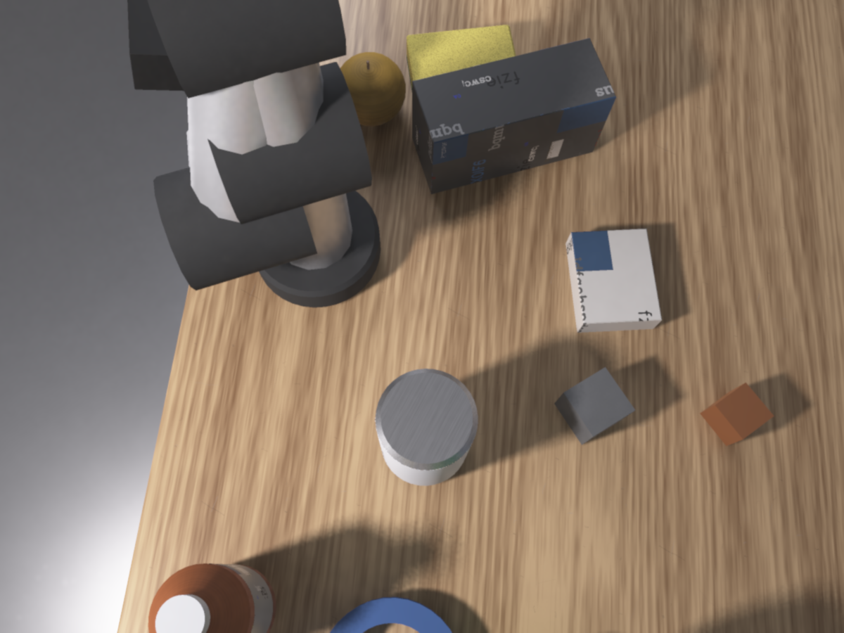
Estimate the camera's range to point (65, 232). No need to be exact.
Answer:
approx. 151 centimeters
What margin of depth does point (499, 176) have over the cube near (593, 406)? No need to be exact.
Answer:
approx. 11 centimeters
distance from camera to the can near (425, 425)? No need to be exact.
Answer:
approx. 53 centimeters
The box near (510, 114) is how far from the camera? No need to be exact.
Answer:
approx. 64 centimeters
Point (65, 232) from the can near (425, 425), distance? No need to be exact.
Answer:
approx. 124 centimeters
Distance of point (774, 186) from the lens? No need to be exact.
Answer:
approx. 72 centimeters
